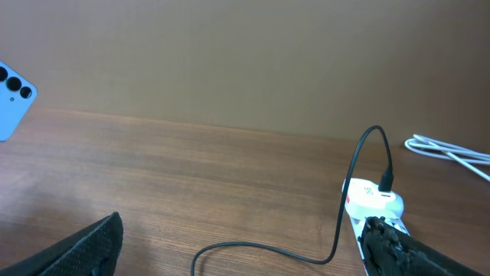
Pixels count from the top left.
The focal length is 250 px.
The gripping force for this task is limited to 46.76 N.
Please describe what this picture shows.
The picture shows a brown wooden surface against a plain wall, with a black cable attached to a white object, a white cable at the right, part of a blue item with holes at the left, and two dark gripper fingers at the bottom.
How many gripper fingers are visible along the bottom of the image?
Two gripper fingers are visible.
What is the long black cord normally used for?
Carrying electrical power or signals.
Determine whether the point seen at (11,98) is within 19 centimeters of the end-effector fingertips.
No
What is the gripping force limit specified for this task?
The gripping force limit is 46.76 N.
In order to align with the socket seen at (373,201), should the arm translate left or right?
Right
